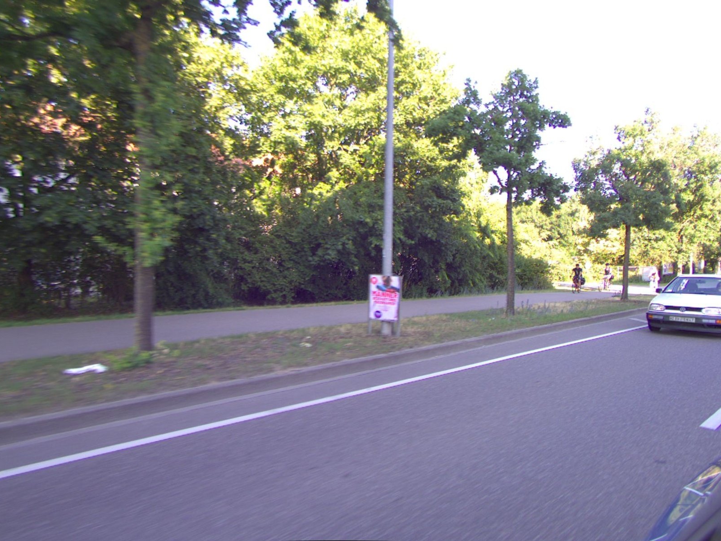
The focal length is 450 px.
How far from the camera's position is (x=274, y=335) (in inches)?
325

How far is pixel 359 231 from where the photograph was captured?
53.6 feet

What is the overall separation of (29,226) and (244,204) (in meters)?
7.66

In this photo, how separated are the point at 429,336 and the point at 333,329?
2.00 meters

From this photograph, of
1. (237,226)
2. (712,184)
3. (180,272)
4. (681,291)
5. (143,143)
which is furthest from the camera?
(712,184)

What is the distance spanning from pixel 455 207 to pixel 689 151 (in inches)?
611

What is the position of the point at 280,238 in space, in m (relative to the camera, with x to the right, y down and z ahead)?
(-3.03, -1.17, 16.91)

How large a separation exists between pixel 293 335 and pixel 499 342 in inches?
158

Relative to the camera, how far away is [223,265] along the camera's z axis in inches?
623

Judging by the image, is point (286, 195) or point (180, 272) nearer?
point (180, 272)

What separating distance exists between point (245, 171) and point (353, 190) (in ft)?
16.7

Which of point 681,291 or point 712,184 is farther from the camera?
point 712,184

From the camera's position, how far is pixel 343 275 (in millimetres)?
20224

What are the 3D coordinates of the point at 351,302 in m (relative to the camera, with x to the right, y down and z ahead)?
(-0.29, 1.00, 14.38)

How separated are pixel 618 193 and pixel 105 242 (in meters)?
19.6

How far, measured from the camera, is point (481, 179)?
77.8ft

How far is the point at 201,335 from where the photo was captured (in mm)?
8221

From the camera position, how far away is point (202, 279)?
48.5 ft

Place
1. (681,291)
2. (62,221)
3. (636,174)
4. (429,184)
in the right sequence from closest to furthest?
(62,221)
(681,291)
(429,184)
(636,174)

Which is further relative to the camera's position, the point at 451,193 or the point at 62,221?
the point at 451,193

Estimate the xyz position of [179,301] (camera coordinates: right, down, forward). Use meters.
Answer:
(-6.45, 1.05, 15.60)

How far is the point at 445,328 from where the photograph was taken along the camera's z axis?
976cm

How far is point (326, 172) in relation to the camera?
20.2m
